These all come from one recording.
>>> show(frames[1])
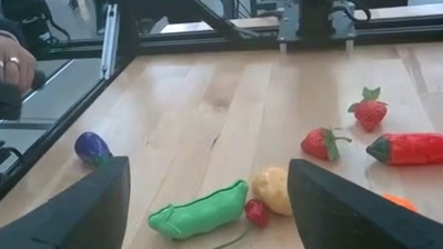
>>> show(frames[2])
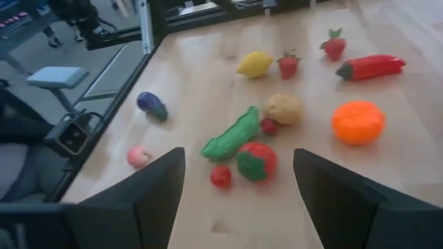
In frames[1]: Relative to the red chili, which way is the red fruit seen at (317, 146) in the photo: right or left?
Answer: Left.
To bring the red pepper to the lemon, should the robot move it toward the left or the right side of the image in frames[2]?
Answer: Left.
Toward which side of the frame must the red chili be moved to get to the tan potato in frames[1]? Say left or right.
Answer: Left.
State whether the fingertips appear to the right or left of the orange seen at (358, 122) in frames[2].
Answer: Left.
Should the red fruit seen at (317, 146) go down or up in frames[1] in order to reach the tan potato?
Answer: Down.
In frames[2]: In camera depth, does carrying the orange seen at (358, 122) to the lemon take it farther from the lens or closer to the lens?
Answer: Farther.
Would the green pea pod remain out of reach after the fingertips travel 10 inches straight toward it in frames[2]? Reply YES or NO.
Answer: NO.
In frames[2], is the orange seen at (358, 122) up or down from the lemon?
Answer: Down.
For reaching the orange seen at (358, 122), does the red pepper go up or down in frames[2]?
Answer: Down.
